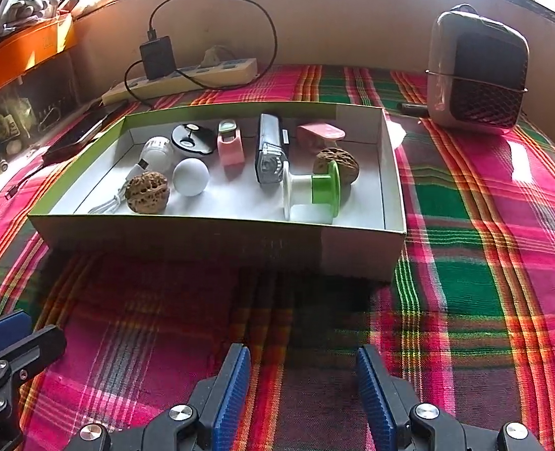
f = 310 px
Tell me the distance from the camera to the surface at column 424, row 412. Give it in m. ~0.065 m.
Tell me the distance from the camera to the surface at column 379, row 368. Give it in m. ~0.090 m.
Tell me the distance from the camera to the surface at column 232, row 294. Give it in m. ~0.152 m.
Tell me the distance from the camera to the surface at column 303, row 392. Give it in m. ~0.113 m.
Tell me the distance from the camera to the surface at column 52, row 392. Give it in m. ~0.114 m.
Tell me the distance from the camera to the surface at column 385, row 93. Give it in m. ~0.371 m.
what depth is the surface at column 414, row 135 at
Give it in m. ~0.272 m.
